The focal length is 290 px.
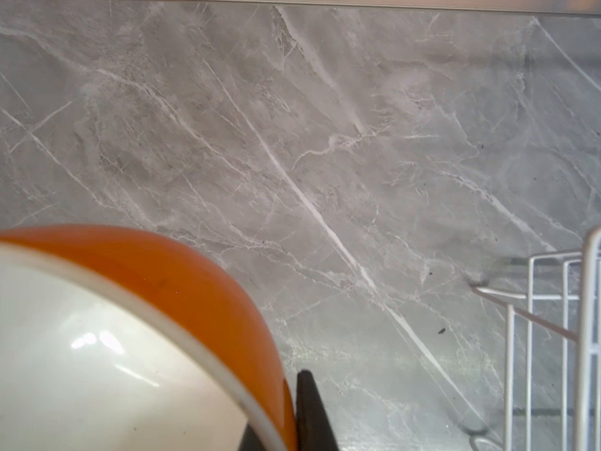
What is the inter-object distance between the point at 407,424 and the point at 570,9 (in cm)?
35.2

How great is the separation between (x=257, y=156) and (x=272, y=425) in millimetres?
203

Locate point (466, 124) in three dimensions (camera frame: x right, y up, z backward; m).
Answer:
(0.135, 0.078, -0.246)

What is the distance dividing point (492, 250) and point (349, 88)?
0.17m

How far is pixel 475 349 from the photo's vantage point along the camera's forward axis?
0.25 m

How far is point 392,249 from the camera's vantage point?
0.802ft

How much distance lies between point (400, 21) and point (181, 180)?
8.60 inches

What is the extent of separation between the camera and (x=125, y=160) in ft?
0.78

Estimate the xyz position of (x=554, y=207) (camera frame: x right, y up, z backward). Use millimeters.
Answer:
(206, 14, -249)

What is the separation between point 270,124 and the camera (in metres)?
0.24

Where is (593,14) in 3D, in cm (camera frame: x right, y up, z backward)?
(24.8, 16.7, -25.8)

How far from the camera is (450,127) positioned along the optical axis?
24.6 cm

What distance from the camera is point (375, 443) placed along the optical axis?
0.24 m

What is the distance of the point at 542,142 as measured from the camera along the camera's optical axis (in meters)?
0.25

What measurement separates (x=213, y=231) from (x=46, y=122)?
16.3 centimetres

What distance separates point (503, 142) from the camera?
247 millimetres

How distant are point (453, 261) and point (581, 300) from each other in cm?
11.7

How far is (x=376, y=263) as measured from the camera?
0.24 m
